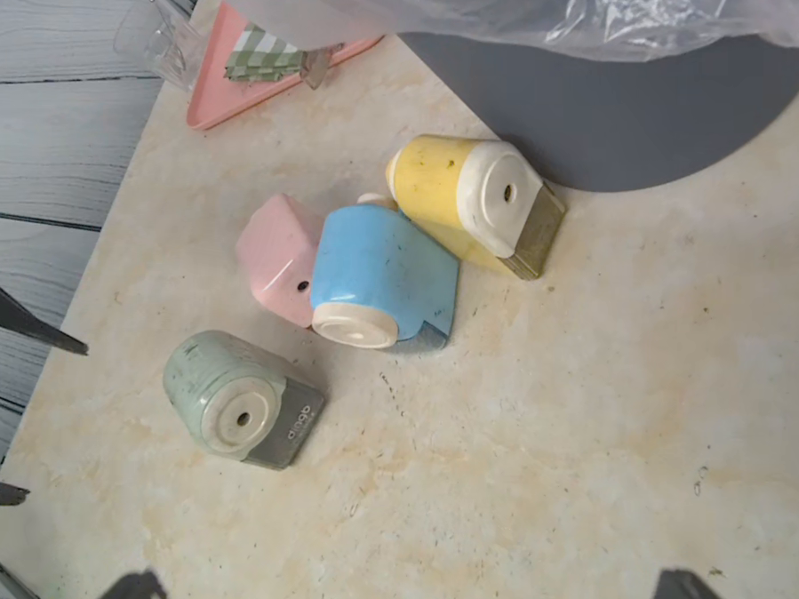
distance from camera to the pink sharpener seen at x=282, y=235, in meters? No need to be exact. 0.37 m or so.
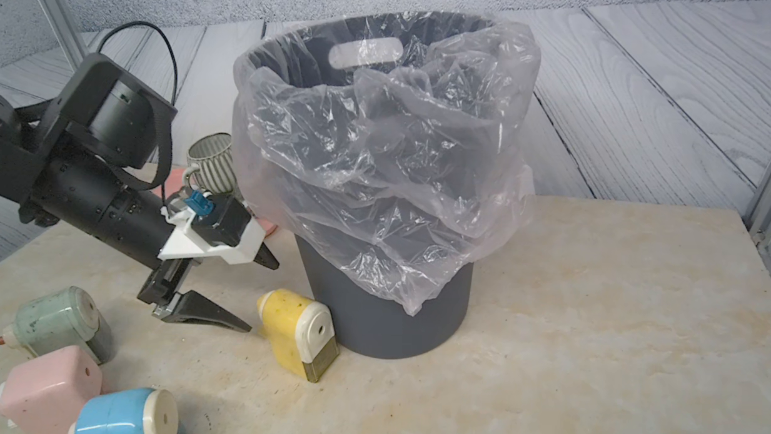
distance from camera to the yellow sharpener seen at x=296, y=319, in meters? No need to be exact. 0.41 m or so.
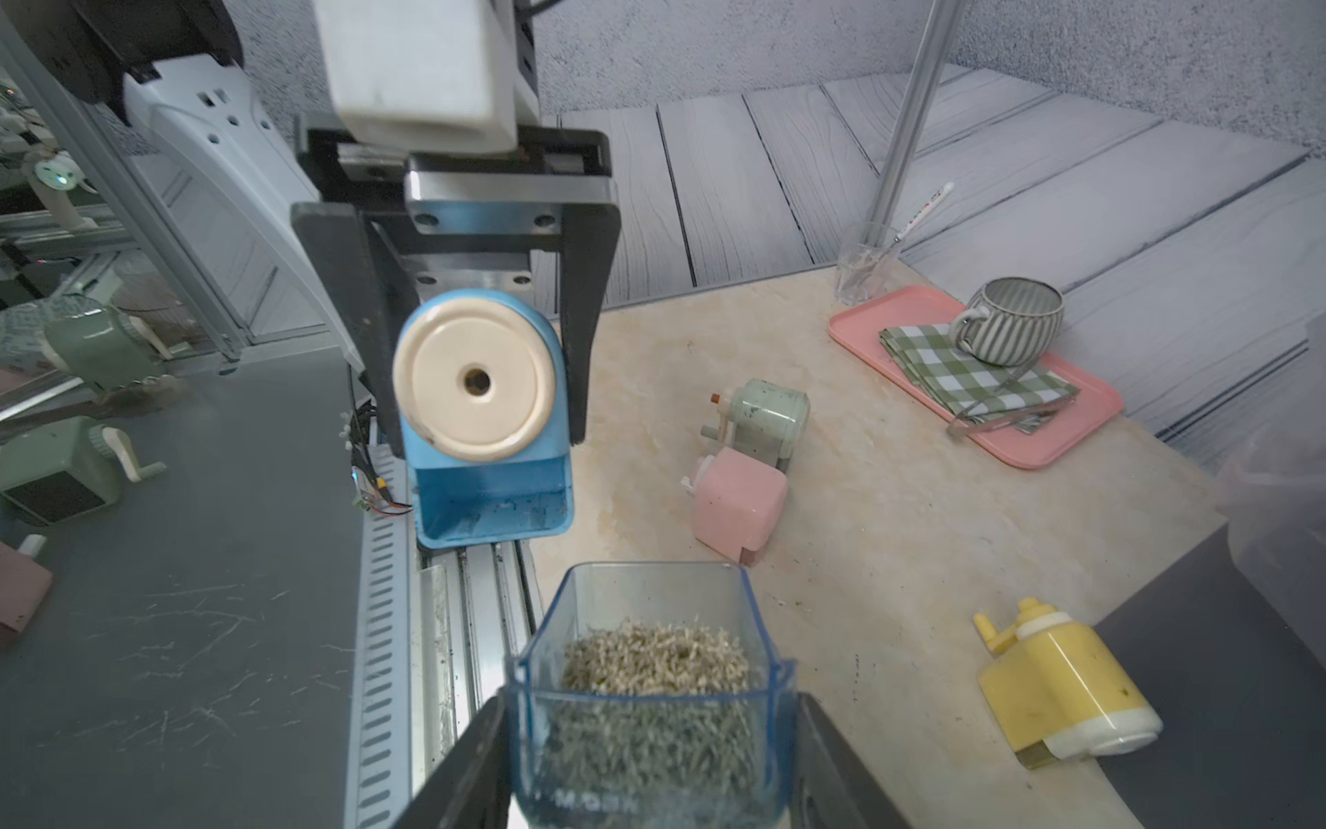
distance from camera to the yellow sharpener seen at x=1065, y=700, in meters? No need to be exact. 0.28 m or so.
